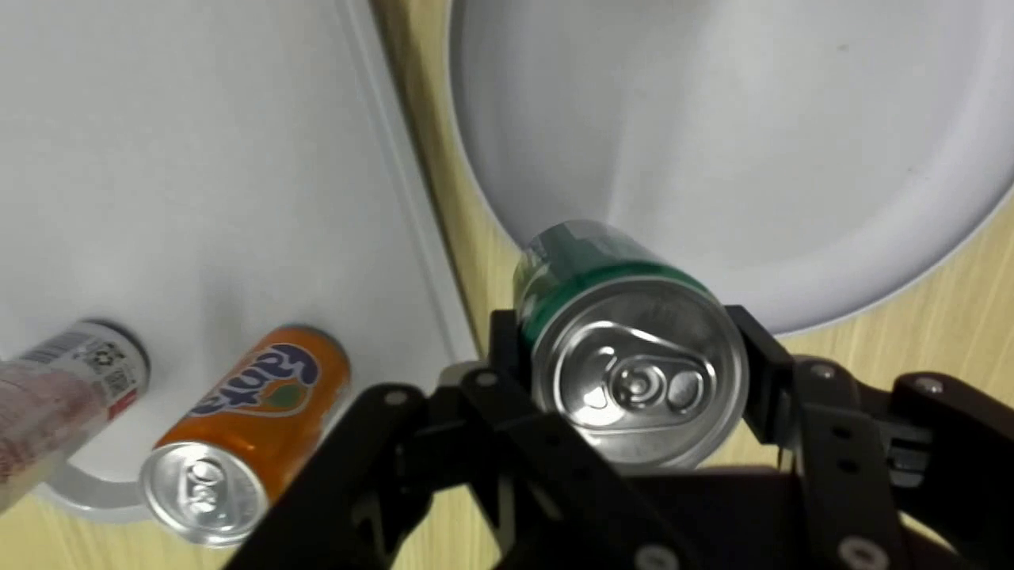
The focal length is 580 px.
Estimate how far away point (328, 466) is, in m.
0.09
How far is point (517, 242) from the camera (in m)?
0.28
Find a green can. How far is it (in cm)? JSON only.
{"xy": [634, 388], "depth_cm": 14.1}
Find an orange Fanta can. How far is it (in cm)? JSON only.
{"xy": [253, 388], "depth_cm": 26.2}
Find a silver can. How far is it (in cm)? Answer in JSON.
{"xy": [75, 388], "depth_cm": 28.8}
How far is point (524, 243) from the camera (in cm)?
28.9
